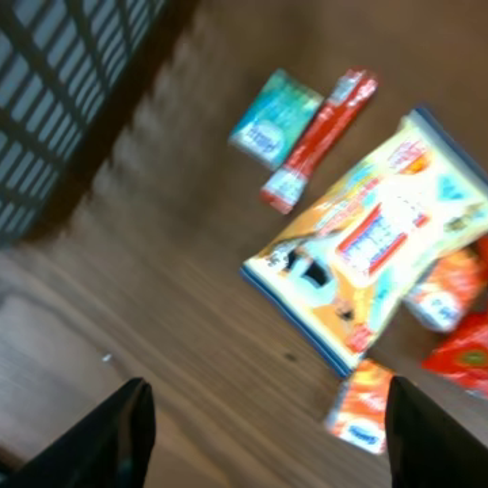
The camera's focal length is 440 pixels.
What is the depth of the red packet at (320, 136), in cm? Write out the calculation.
Real span ≈ 16.5 cm
Edges: (272, 205), (367, 72)
Span in pixels = √((367 − 272)² + (205 − 72)²) = 163 px
Depth = focal length × real span ÷ span in pixels = 440 × 16.5 ÷ 163 = 44.5 cm
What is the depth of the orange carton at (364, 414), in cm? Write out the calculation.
Real span ≈ 7.1 cm
Edges: (352, 442), (385, 369)
Span in pixels = √((385 − 352)² + (442 − 369)²) = 80 px
Depth = focal length × real span ÷ span in pixels = 440 × 7.1 ÷ 80 = 39.0 cm
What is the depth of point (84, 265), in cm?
39.4
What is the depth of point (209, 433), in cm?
40.1
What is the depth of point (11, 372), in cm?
38.1
